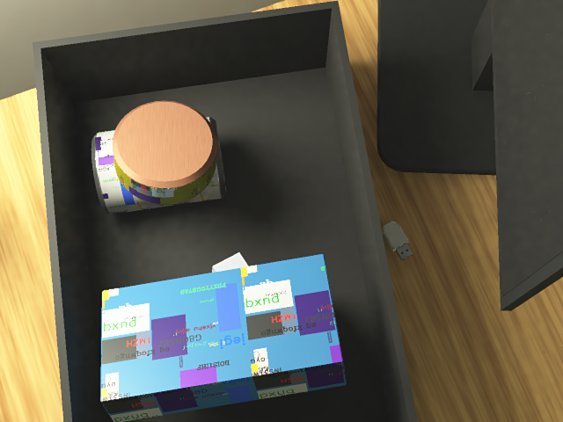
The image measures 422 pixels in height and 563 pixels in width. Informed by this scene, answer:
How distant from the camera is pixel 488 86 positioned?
83.7cm

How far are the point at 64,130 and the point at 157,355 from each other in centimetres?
24.7

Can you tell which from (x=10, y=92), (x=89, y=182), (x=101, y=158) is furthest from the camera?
(x=10, y=92)

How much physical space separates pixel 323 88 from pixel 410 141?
0.100 meters

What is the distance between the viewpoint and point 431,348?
789mm

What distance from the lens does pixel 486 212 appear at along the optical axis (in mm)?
823

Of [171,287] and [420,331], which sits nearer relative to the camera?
[171,287]

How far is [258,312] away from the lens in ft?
2.187

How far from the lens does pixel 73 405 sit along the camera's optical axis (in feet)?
2.187

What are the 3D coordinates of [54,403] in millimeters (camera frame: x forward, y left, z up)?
(776, 199, -170)

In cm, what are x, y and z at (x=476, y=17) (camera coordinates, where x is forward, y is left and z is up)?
(86.8, -19.2, 19.1)

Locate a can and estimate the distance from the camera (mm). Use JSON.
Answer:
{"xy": [164, 152], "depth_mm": 711}

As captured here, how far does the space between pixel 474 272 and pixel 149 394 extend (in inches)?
13.01

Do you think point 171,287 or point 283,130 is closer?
point 171,287

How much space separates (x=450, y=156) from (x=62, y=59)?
36.3cm

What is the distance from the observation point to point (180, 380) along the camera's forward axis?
639 mm

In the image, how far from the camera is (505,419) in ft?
2.532

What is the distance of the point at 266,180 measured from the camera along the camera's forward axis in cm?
82.9
